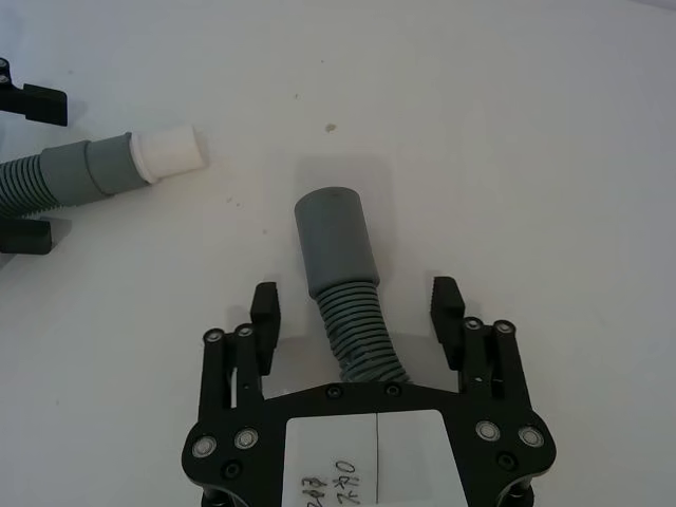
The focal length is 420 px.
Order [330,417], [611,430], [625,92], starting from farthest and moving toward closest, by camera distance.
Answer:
[625,92] → [611,430] → [330,417]

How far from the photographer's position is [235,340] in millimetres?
150

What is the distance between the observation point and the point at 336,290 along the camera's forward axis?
0.152 meters

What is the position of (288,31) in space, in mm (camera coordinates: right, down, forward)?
(-27, -118, 218)

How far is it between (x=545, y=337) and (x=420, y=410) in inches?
2.91

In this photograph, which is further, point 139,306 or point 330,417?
point 139,306

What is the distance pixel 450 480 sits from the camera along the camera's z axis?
91 mm

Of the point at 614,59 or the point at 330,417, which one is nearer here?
the point at 330,417

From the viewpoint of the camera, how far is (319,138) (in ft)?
0.630

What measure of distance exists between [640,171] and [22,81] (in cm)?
30.2

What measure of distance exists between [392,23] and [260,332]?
0.173 metres

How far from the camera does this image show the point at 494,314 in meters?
0.159

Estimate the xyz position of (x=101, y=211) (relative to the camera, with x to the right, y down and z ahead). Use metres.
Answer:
(-0.106, -0.019, 0.184)

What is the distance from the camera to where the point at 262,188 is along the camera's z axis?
184 millimetres

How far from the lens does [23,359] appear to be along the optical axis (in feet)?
0.532

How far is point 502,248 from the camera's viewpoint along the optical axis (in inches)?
6.61

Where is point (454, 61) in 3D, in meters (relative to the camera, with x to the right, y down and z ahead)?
(0.057, -0.095, 0.205)

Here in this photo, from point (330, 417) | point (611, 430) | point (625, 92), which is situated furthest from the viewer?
point (625, 92)

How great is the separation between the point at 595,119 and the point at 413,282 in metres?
0.116

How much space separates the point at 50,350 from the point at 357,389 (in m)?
0.129

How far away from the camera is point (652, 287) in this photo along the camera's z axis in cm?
15.9

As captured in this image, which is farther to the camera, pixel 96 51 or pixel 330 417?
pixel 96 51

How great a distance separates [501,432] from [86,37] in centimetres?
27.1
